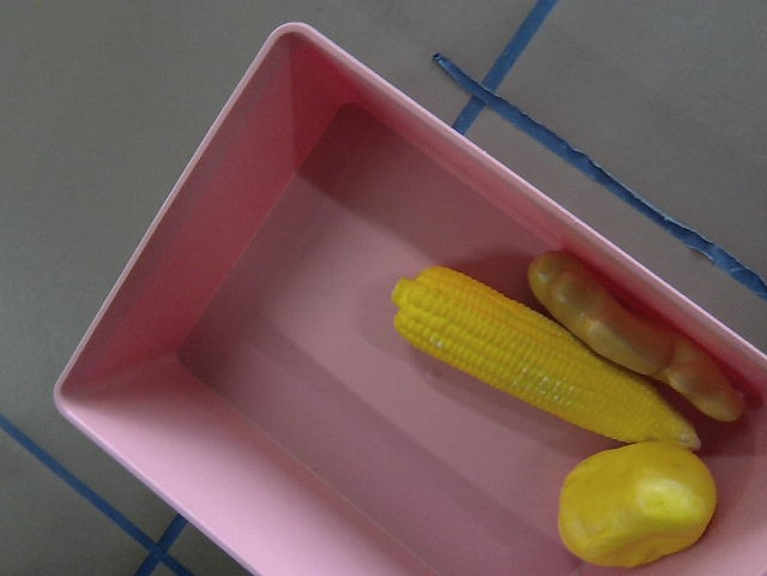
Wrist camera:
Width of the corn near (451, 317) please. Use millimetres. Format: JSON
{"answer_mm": 45}
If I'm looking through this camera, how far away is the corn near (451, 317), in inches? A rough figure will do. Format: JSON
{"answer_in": 12}
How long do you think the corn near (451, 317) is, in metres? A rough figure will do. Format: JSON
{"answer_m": 0.19}
